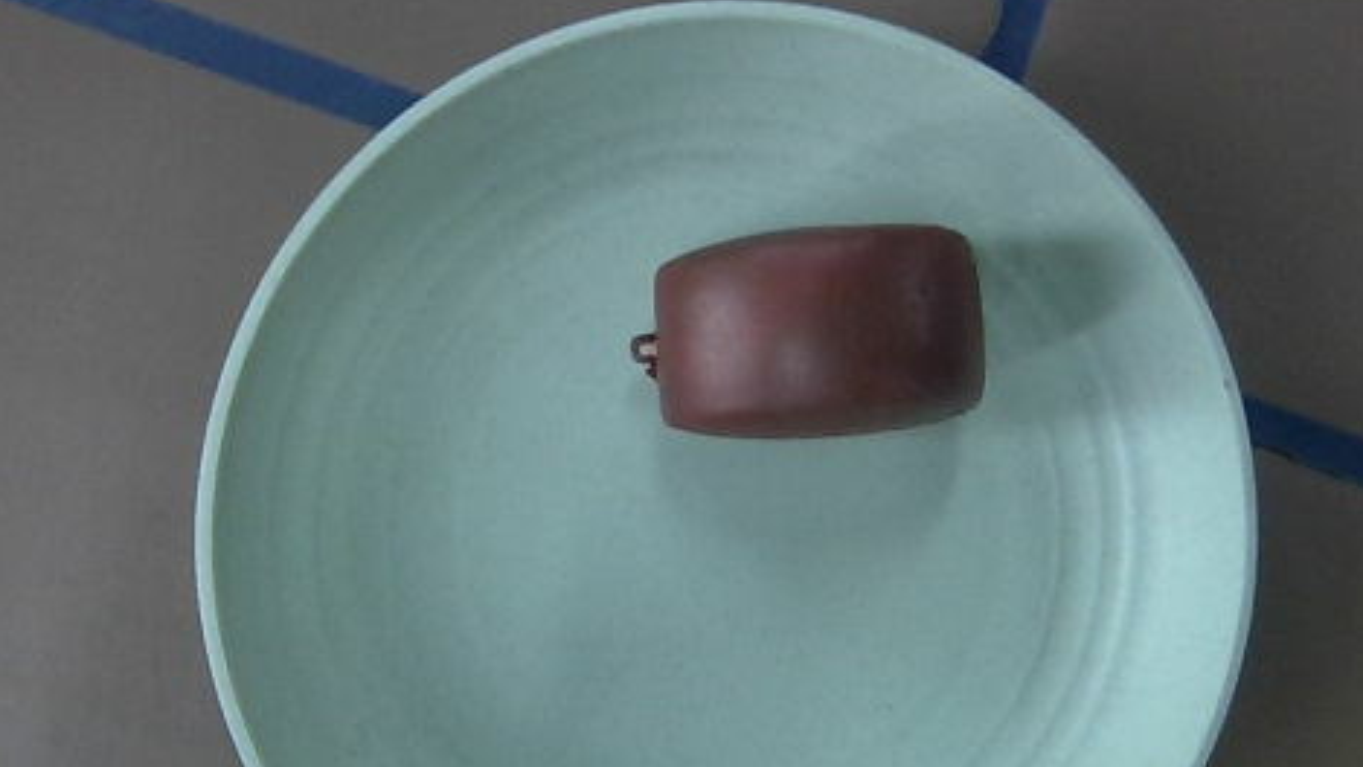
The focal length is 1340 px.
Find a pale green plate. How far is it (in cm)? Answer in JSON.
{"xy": [713, 751], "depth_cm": 27.2}
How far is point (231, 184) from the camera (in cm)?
26.2
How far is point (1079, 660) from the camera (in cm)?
27.3
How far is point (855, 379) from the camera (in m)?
0.235
